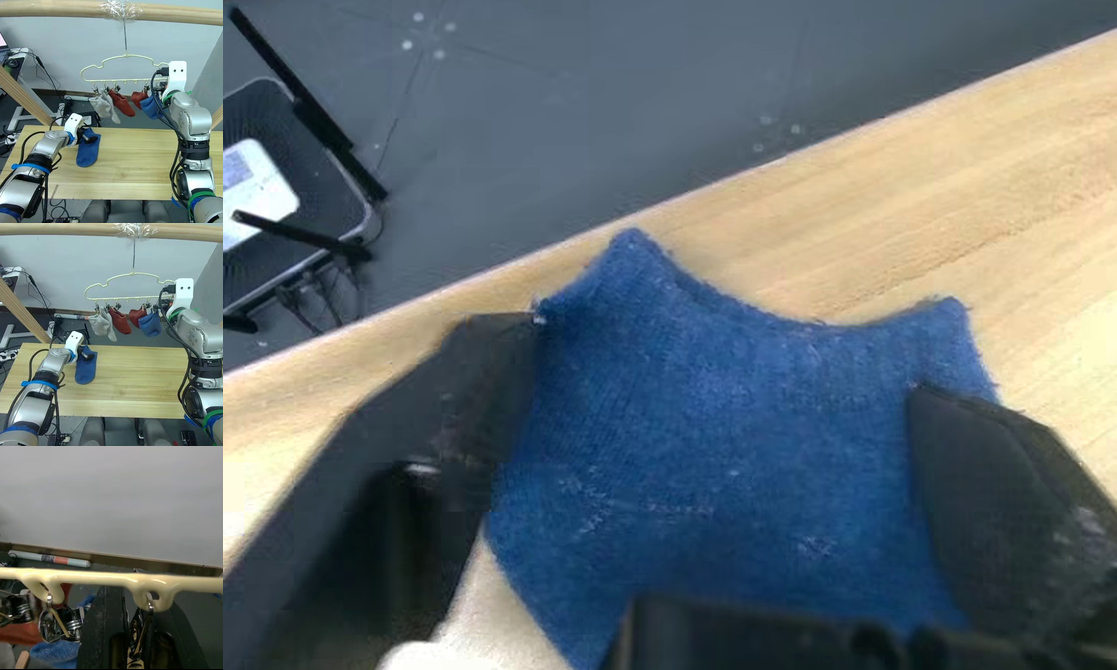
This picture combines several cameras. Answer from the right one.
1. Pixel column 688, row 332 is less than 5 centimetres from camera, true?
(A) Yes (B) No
(B) No
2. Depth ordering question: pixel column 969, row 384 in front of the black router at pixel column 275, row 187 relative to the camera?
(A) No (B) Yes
(B) Yes
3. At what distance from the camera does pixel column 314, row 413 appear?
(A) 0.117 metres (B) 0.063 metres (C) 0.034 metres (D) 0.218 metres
(A) 0.117 metres
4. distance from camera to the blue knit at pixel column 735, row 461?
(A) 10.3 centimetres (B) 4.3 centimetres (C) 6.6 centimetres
(A) 10.3 centimetres
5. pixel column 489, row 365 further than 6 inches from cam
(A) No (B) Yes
(A) No
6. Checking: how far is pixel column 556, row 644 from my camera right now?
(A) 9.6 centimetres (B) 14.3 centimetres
(A) 9.6 centimetres
